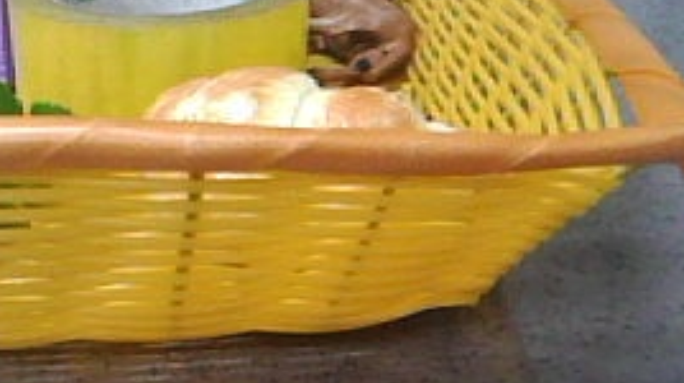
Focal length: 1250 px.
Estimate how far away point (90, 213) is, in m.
0.267
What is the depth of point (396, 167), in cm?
25.5
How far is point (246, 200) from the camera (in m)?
0.265
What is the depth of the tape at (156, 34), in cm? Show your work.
Real size: about 10.4 cm
Edges: (12, 51), (307, 18)
Apparent size = sqrt((307 - 12)^2 + (51 - 18)^2) = 297 px
Distance from the camera = focal length * real size / apparent size = 1250 * 10.4 / 297 = 43.8 cm
